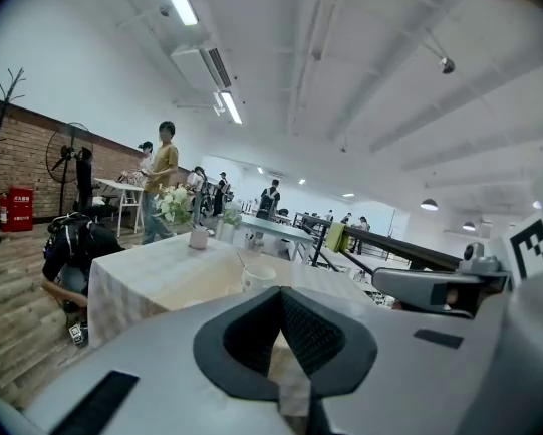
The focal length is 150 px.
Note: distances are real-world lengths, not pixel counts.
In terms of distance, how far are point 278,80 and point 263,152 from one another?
2143 mm

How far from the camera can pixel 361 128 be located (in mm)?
3029

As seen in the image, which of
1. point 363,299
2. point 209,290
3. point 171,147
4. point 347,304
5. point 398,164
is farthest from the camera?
point 398,164

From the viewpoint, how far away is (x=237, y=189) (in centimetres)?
483.3

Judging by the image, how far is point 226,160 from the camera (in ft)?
15.252

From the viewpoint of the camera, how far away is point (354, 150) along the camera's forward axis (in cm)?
384.6

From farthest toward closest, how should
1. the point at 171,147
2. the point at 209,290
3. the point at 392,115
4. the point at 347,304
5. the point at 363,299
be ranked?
the point at 392,115, the point at 171,147, the point at 363,299, the point at 209,290, the point at 347,304

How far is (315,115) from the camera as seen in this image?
3135 mm

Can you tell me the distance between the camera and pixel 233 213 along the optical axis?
687 millimetres

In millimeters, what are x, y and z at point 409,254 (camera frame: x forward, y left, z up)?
(512, -601, -168)

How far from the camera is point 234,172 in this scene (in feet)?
15.527

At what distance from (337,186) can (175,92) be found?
15.783ft

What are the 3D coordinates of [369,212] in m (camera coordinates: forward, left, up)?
(4.213, -3.078, 0.144)

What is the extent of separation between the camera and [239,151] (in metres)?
4.386

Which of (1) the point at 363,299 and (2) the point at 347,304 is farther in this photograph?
(1) the point at 363,299

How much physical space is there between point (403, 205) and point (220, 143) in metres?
6.182

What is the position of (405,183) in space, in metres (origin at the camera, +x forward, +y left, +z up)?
(3.732, -4.250, 1.063)

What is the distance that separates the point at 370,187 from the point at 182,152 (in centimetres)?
548.2

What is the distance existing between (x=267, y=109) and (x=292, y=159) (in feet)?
5.141

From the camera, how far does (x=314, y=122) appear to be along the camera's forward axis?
3.413 metres

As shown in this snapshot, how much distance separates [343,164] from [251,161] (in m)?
2.760

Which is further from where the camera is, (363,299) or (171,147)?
(171,147)
